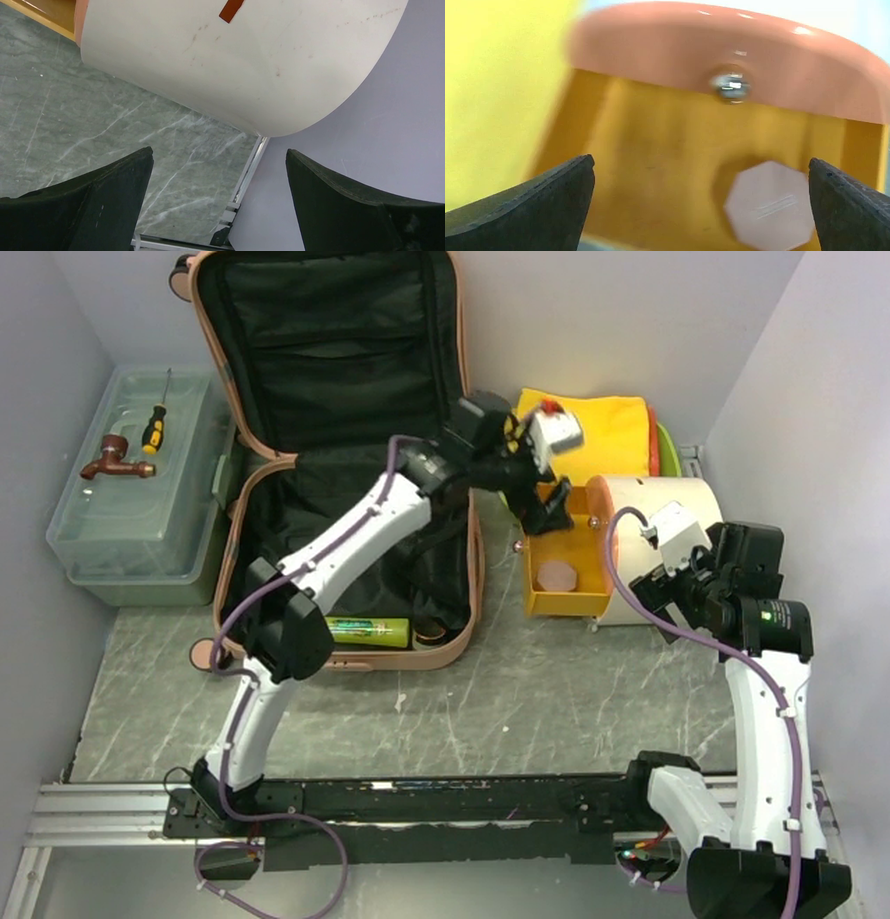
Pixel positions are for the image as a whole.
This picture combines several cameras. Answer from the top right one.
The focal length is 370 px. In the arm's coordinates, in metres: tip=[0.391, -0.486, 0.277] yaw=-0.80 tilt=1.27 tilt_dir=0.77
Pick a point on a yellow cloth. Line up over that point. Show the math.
Yellow cloth: at (454, 49)
Spot straight below the gripper: (702, 215)
Offset right in the image ≈ -0.231 m
Offset up in the image ≈ 0.143 m
Image right, in the arm's axes = (cos(yaw), sin(yaw)) = (cos(-0.80), sin(-0.80)) = (0.697, -0.717)
Image up, in the arm's axes = (-sin(yaw), cos(yaw)) = (0.717, 0.697)
Move = offset right × image right + offset up × image up = -0.231 × (0.697, -0.717) + 0.143 × (0.717, 0.697) = (-0.058, 0.265) m
Target = tip + move = (0.391, -0.486) + (-0.058, 0.265) = (0.333, -0.221) m
Distance to move = √((-0.058)² + 0.265²) = 0.271 m
Lined up already (within 0.02 m)? 0.271 ≥ 0.02, so no
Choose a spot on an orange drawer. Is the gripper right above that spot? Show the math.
Orange drawer: at (643, 144)
Spot straight below the gripper: (702, 215)
Offset right in the image ≈ -0.050 m
Offset up in the image ≈ 0.057 m
Image right, in the arm's axes = (cos(yaw), sin(yaw)) = (cos(-0.80), sin(-0.80)) = (0.697, -0.717)
Image up, in the arm's axes = (-sin(yaw), cos(yaw)) = (0.717, 0.697)
Move = offset right × image right + offset up × image up = -0.050 × (0.697, -0.717) + 0.057 × (0.717, 0.697) = (0.006, 0.076) m
Target = tip + move = (0.391, -0.486) + (0.006, 0.076) = (0.397, -0.410) m
Distance to move = √(0.006² + 0.076²) = 0.076 m
Lined up (within 0.02 m)? 0.076 ≥ 0.02, so no
